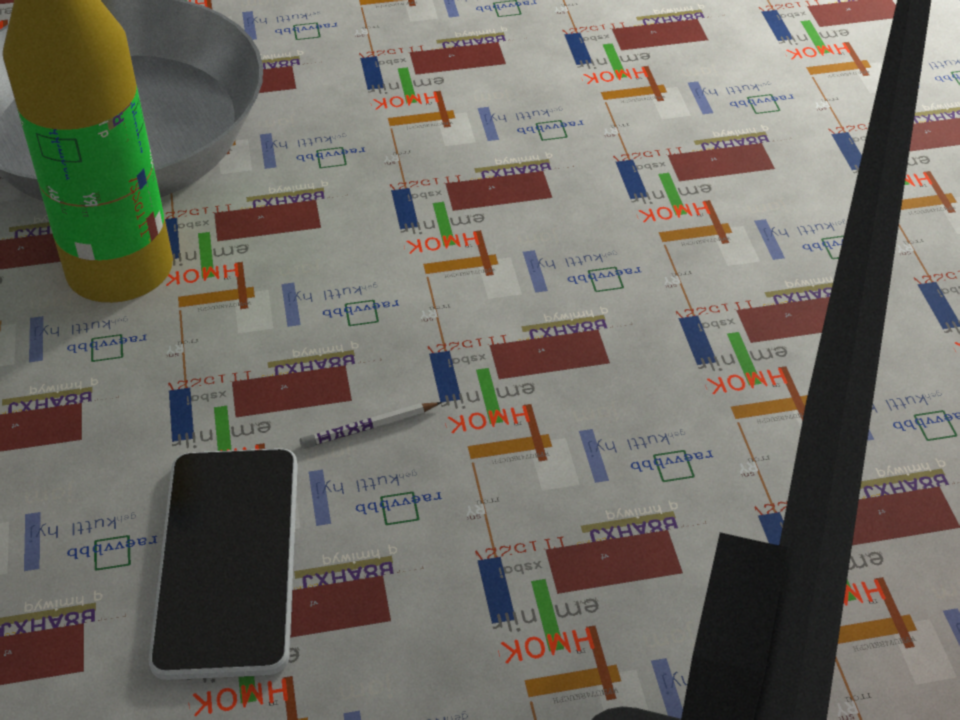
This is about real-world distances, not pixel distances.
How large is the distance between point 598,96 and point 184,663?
1.936ft

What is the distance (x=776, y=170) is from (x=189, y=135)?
45.2 cm

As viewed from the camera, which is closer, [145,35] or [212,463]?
[212,463]

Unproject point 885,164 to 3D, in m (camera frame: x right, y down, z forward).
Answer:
(0.122, -0.059, 0.448)

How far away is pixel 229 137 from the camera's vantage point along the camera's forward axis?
110.8cm

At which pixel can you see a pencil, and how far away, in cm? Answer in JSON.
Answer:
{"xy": [366, 424], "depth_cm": 94.8}

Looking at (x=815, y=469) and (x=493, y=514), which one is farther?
(x=493, y=514)

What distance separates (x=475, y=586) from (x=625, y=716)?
0.122 metres

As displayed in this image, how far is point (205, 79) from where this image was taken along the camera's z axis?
1209 mm

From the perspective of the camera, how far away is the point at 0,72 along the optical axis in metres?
1.184

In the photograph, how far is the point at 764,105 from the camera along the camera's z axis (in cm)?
118.6

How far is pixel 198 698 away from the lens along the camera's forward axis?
819 mm

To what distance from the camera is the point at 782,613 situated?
499 millimetres

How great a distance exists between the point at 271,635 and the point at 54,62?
0.366m

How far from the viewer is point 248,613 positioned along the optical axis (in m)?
0.848

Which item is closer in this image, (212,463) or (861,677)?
(861,677)

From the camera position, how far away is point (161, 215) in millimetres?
1027

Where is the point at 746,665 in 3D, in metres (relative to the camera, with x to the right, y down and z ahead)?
(0.091, 0.104, 0.508)
